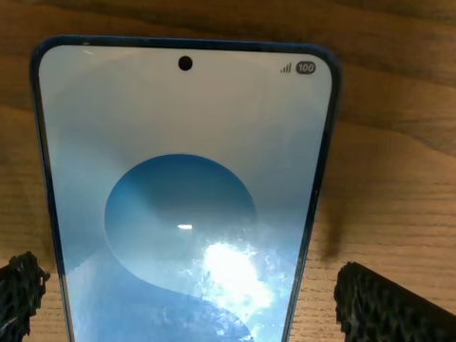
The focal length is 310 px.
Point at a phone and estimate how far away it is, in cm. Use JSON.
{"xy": [187, 123], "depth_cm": 7.8}
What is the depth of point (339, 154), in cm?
9.0
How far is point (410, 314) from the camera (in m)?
0.066
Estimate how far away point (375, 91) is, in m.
0.083
